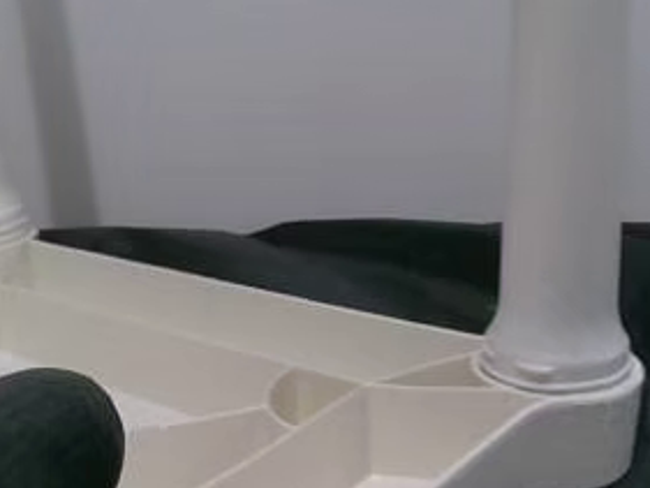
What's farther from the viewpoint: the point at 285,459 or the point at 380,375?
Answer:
That would be the point at 380,375.
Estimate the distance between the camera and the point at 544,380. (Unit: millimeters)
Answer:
297 mm or so.
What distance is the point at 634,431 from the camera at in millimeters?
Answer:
Approximately 295 mm.
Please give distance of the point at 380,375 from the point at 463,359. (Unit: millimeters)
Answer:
34 mm or so.
